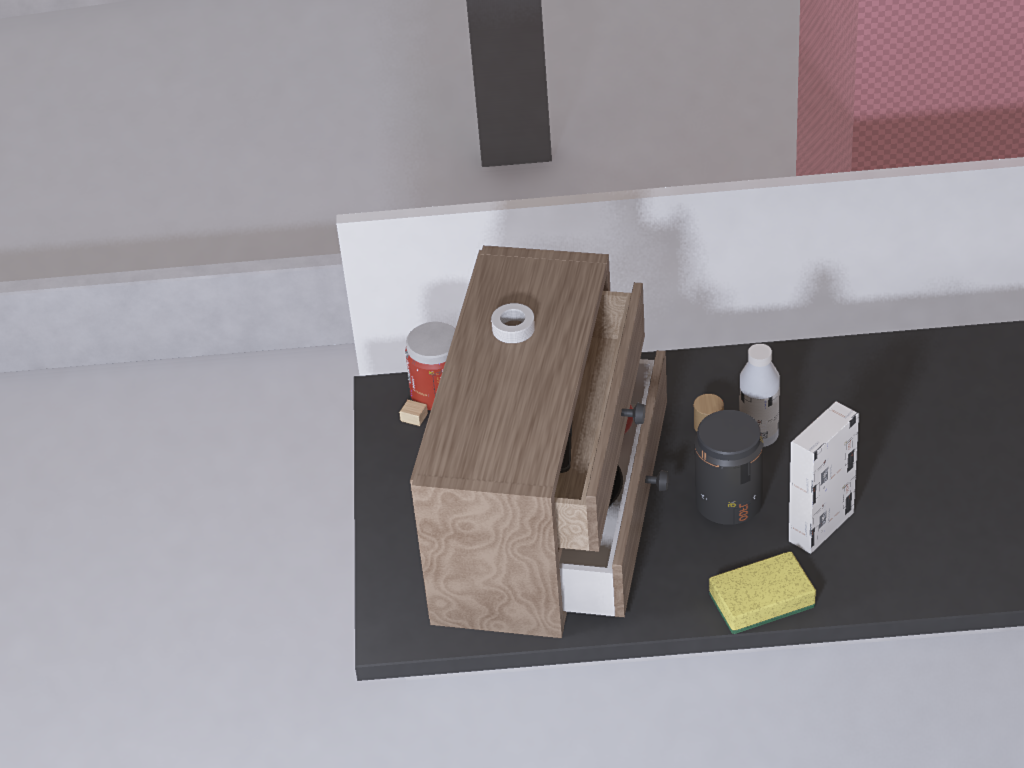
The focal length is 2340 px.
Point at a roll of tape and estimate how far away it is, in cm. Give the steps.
Pixel: (511, 315)
Edge pixels: (492, 323), (533, 323)
Apparent size = 533 − 492 = 41 px
Actual size ≈ 5.1 cm
Depth = focal length × actual size ÷ apparent size = 2340 × 5.1 ÷ 41 = 291.1 cm
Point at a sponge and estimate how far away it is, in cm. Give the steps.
Pixel: (762, 592)
Edge pixels: (717, 607), (807, 577)
Apparent size = √((807 − 717)² + (607 − 577)²) = 95 px
Actual size ≈ 12.0 cm
Depth = focal length × actual size ÷ apparent size = 2340 × 12.0 ÷ 95 = 295.6 cm
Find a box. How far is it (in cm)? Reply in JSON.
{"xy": [823, 477], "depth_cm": 289.8}
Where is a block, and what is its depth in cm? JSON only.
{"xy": [413, 412], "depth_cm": 317.8}
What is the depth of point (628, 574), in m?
2.90
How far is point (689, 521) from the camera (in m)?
3.03
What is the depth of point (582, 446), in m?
2.94
